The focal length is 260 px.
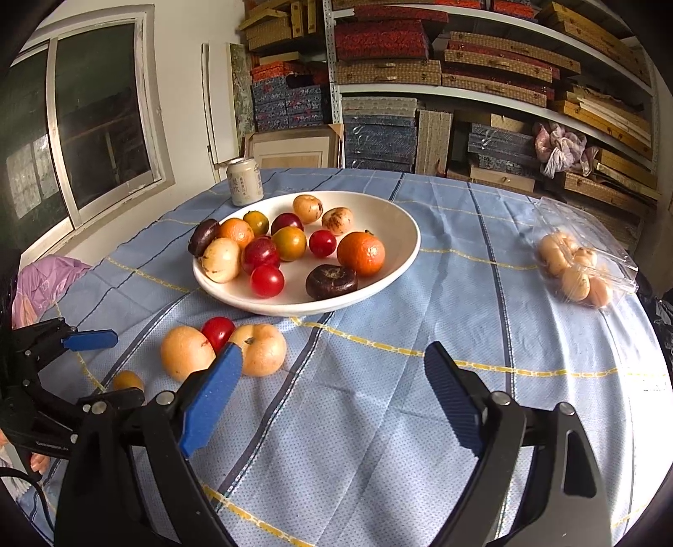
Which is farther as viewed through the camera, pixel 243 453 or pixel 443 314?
pixel 443 314

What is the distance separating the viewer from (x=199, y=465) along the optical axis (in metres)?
0.12

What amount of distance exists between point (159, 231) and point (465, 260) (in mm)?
535

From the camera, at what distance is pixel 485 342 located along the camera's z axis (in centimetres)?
18.6

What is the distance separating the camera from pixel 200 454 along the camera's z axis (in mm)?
126

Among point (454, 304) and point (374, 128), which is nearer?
point (454, 304)

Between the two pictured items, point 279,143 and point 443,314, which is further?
point 279,143

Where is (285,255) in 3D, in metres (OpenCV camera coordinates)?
(-0.050, -0.022, 0.268)

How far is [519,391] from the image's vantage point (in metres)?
0.14

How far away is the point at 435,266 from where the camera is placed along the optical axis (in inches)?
10.86

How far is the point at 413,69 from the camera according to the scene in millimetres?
876

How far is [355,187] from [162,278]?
0.40m

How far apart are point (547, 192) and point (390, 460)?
1.42 metres

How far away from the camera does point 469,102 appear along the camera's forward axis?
0.95 meters

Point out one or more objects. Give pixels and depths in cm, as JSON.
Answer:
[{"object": "small yellow fruit", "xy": [127, 381], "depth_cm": 14.5}, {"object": "loose fruits", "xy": [260, 349], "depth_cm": 16.4}]

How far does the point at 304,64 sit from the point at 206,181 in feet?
3.43

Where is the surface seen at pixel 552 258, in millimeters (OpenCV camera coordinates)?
(281, -23, 241)

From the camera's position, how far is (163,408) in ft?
0.20
